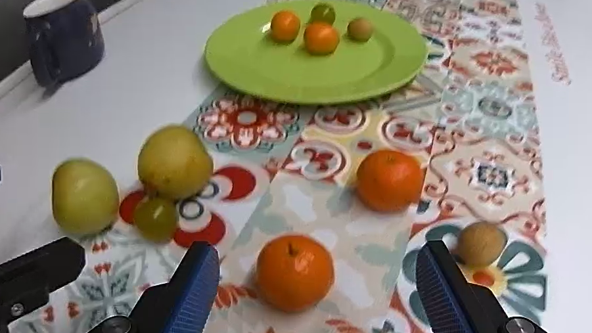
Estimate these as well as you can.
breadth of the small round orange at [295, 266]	38 mm
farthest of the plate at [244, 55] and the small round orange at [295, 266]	the plate
